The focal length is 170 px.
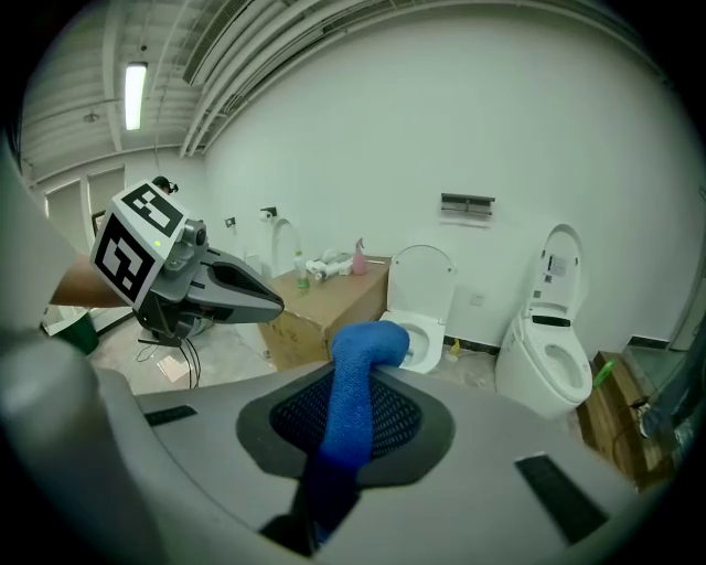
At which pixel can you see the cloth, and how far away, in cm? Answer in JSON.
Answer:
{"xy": [350, 414], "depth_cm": 8.1}

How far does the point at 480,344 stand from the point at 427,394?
4.867 feet

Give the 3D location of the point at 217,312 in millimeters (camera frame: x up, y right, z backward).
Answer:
(-32, -135, -142)

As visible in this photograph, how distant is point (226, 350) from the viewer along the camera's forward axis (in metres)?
1.29

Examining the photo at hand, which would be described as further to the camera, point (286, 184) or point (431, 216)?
point (286, 184)

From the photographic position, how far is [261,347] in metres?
1.18

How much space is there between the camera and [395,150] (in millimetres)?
917

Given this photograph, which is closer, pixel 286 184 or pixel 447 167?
pixel 447 167

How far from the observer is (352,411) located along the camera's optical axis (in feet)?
0.27

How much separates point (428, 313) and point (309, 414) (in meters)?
0.97

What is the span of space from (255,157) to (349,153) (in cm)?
135.7

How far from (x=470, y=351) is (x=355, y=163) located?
1.71 meters

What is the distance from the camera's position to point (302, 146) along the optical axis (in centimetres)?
123.4

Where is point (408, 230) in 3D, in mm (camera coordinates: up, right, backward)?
(348, 396, -1081)

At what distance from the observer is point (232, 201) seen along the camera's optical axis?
2.14 m

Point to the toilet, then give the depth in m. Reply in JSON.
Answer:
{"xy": [421, 319], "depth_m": 0.908}

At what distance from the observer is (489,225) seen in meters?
0.81

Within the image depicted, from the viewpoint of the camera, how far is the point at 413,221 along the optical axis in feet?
3.43

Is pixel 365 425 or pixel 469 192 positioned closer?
pixel 365 425
